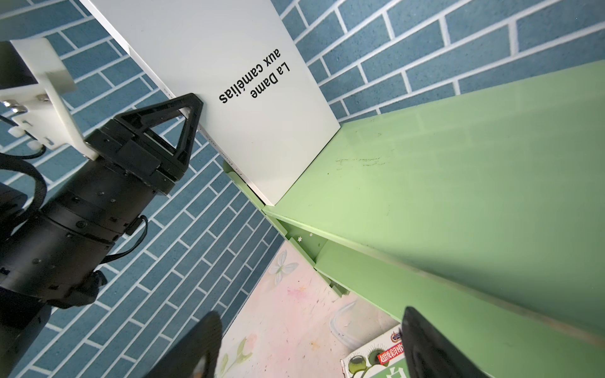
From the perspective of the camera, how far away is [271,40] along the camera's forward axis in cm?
27.0

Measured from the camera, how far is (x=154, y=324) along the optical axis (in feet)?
1.766

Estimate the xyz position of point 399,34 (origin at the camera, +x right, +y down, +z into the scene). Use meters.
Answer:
(0.135, -0.224, 0.313)

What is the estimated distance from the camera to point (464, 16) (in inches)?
10.45

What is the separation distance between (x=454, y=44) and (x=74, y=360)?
875 mm

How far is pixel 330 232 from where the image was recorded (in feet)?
0.658

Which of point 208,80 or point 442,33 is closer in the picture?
point 208,80

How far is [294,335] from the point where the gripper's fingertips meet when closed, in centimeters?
45.0

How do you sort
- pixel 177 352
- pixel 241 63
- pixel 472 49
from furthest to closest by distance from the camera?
pixel 472 49, pixel 241 63, pixel 177 352

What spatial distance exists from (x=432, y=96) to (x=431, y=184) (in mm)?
245

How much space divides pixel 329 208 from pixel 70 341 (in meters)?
0.622

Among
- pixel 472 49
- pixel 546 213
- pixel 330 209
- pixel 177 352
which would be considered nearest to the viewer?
pixel 177 352

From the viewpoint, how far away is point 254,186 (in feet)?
0.921

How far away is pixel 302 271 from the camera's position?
0.596 m

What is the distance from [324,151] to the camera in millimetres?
336

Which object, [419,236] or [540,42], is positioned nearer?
[419,236]

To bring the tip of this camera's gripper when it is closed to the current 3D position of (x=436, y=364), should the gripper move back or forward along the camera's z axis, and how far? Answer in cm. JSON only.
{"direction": "back", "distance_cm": 2.8}

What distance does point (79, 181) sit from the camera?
0.174 m

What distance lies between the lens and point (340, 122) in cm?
48.2

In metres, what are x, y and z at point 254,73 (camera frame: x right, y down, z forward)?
(-0.065, -0.142, 0.261)

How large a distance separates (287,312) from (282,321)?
2.1 centimetres

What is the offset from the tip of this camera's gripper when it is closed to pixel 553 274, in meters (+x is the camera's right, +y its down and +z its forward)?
(0.124, -0.014, 0.012)

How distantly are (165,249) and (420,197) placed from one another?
61.4cm

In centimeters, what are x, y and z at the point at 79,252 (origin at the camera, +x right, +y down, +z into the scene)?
(-18.3, 4.1, 17.1)

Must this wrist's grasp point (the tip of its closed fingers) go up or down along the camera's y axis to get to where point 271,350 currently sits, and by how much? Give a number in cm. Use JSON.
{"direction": "down", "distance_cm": 27.6}

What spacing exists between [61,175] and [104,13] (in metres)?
0.436
